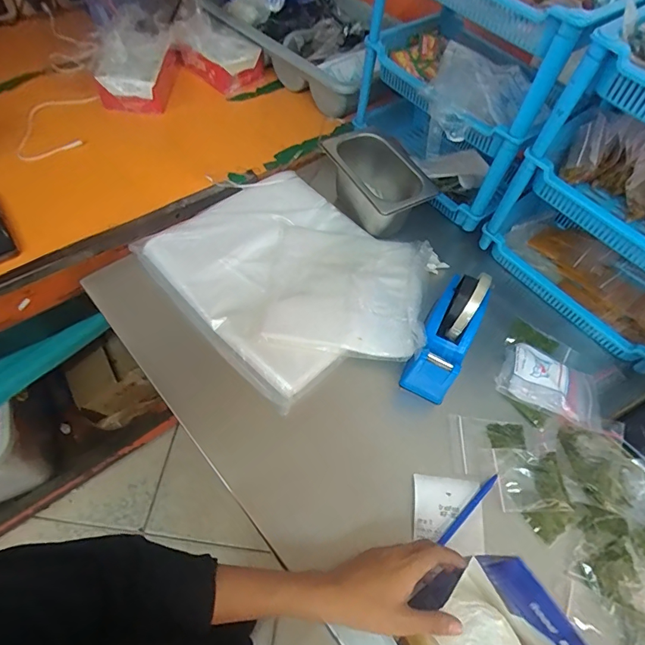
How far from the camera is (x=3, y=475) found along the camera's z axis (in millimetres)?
1034

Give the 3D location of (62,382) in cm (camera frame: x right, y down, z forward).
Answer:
(-77.7, 18.0, 125.9)

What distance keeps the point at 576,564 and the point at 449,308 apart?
1.019ft

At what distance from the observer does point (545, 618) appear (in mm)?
314

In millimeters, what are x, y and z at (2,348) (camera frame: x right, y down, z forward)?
(-708, 57, 935)

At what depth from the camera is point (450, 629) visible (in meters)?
0.357

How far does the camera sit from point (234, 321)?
0.555 metres

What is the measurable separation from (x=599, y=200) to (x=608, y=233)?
0.212ft

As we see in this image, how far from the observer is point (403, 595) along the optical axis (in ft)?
1.185

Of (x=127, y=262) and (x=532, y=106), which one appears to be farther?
(x=127, y=262)

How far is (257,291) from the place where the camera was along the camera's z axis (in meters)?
0.578

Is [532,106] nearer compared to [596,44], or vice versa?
[596,44]

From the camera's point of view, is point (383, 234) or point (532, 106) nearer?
point (532, 106)

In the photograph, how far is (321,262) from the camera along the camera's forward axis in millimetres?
605

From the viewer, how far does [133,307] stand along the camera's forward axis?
1.904ft

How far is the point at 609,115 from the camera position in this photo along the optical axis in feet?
1.687

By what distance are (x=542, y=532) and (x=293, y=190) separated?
0.573m

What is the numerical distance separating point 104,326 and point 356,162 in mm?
691

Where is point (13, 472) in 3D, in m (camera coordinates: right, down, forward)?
(-0.762, 0.369, 1.040)

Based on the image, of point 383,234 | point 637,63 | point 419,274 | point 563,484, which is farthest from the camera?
point 383,234

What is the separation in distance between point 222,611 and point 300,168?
2.163 ft

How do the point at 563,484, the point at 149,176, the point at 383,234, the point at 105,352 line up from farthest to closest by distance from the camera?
the point at 105,352 → the point at 149,176 → the point at 383,234 → the point at 563,484

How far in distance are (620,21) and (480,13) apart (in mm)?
161
